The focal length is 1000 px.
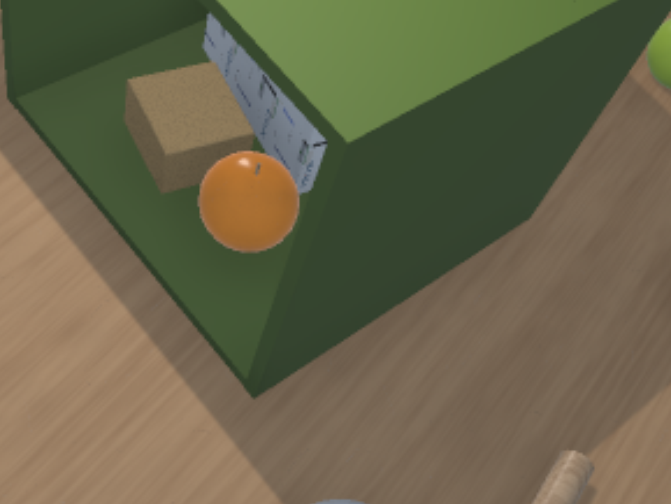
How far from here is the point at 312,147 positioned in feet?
2.281

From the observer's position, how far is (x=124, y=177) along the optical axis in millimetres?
713

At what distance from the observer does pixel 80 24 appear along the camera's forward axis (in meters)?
0.718

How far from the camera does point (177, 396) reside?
0.641 m

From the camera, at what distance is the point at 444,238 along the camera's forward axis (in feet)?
2.187

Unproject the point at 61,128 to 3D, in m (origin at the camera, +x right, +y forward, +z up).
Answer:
(-0.194, 0.724, 0.086)

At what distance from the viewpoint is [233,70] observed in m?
0.761

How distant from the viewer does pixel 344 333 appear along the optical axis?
0.680m

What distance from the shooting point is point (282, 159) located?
734mm

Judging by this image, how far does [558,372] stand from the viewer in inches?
28.29
